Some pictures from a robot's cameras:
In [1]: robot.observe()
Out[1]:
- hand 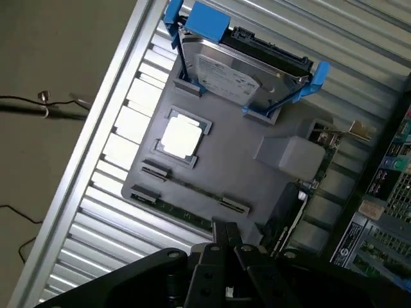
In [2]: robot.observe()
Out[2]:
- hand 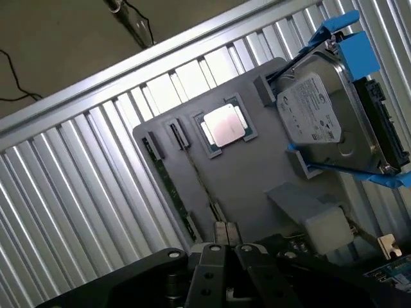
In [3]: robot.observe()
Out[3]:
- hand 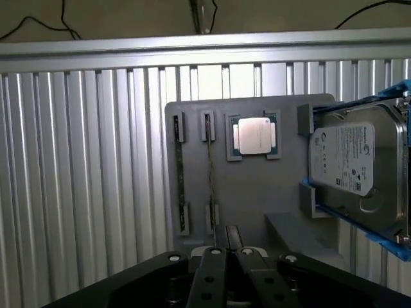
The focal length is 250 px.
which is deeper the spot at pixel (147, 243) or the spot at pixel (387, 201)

spot at pixel (147, 243)

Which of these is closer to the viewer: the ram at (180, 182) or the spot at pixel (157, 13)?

ram at (180, 182)

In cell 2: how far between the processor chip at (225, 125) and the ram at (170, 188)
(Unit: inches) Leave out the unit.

3.9

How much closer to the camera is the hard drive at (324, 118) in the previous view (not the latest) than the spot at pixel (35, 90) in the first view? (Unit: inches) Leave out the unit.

38.5

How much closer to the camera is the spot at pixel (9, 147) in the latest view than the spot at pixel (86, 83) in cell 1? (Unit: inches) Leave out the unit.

32.9

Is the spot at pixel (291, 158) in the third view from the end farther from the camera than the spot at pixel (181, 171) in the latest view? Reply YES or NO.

NO

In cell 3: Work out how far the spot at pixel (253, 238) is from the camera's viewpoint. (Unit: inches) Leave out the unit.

12.4

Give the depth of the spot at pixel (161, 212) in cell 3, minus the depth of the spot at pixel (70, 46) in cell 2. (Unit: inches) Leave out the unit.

-32.4

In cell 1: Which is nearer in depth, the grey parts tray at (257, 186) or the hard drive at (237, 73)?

hard drive

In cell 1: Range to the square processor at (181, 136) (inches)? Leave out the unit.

12.3

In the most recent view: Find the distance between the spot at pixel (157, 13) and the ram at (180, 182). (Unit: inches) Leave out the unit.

42.7

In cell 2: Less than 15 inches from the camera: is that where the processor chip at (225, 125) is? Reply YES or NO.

YES

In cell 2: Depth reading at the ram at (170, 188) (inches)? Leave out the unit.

11.8

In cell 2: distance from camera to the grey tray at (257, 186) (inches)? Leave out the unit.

12.4

